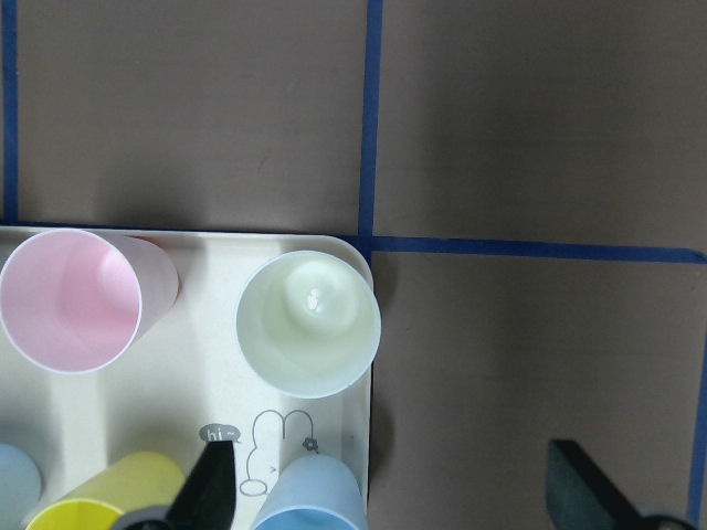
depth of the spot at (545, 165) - 34.0 cm.
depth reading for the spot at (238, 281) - 34.9 cm.
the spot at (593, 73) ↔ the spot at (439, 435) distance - 26.5 cm.
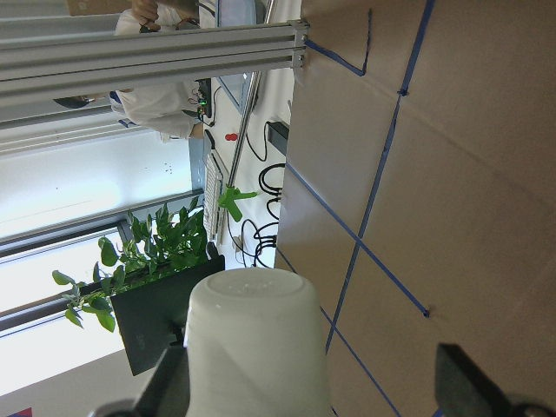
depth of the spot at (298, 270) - 89.0 cm.
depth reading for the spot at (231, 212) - 118.0 cm.
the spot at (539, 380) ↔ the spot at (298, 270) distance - 52.2 cm.
